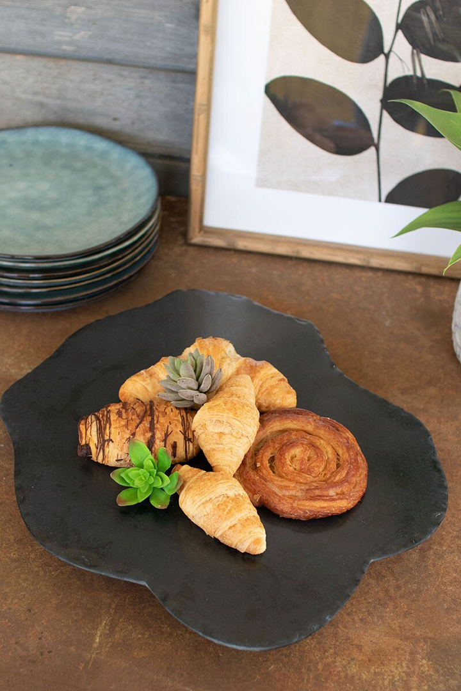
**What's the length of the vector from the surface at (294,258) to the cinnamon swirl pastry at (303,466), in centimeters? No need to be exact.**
Around 35 centimeters

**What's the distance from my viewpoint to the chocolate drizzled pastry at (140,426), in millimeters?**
Around 803 millimeters

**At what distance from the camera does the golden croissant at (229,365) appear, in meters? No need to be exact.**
Around 0.87 meters

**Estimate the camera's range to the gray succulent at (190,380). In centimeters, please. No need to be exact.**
Around 82 centimeters

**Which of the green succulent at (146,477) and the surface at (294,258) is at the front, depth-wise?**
The green succulent at (146,477)

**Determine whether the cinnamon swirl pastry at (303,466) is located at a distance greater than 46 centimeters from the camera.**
Yes

